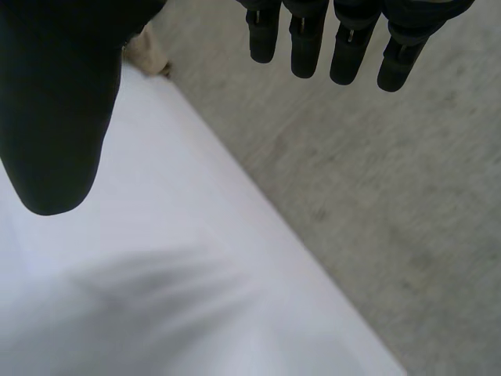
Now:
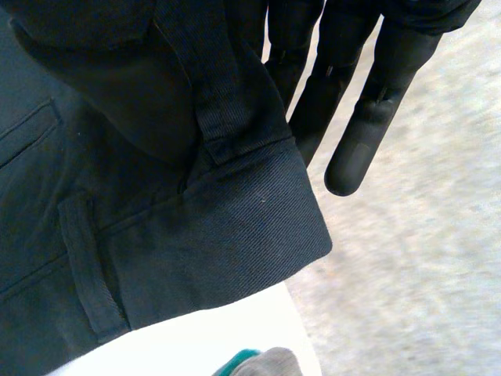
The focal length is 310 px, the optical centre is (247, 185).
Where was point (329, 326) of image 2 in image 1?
[442, 358]
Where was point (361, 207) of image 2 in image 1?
[431, 192]
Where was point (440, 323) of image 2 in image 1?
out of view
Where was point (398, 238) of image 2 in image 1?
[491, 215]
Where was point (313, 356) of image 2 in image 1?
out of view
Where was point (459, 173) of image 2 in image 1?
out of view
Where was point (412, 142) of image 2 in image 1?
[465, 106]
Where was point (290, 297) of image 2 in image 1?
[375, 332]
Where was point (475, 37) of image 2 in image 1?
out of view
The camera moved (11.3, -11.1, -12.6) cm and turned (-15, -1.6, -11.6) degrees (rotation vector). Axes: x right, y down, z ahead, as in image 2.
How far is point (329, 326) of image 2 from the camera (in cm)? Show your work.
In image 1: (442, 358)
Lens distortion: small
With the camera's turn undone = (442, 358) rotated by (15, 1.6, 11.6) degrees = (404, 297)
Parallax in x = 404 - 329 = 75 px
Pixels from centre = 404 - 247 = 157 px
Depth = (focal length * move right - pixels from centre * move ahead) / parallax = (310 * 11.3 - 157 * (-12.6)) / 75 = (3503 - (-1978.2)) / 75 = 5481.2 / 75 = 73.1 cm
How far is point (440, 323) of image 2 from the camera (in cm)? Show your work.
In image 1: out of view, so can't triangulate
Estimated depth ≈ 61.6 cm
